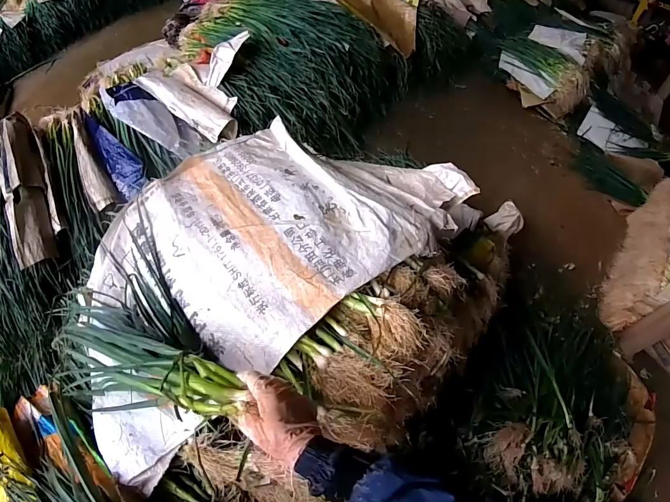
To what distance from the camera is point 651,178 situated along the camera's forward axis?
2.06 m

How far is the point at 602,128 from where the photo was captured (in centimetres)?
234.0

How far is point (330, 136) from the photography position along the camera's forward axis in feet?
5.75

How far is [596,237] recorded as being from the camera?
179.5cm

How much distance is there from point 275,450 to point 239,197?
51.9 cm

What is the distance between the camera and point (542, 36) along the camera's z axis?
2.44m

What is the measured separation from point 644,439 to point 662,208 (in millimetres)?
1294

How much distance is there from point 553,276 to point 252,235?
1525mm

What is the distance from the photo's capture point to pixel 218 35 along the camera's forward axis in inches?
61.18

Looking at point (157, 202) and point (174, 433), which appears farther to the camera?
point (157, 202)

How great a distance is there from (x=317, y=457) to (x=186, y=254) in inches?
18.51

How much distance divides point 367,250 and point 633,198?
7.935ft

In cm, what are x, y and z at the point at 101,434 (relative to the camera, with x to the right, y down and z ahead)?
(-45.9, 33.1, 58.0)

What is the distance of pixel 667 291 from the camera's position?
121.0 centimetres

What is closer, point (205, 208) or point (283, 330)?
point (283, 330)

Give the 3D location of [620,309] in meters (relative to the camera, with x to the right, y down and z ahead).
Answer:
(1.317, 0.259, 1.432)

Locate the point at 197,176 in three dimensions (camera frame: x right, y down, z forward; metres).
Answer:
(-0.309, -0.167, 0.816)

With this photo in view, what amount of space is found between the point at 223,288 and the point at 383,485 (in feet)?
1.39

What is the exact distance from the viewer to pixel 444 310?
67.5 centimetres

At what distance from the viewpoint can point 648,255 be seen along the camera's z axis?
135.1 cm
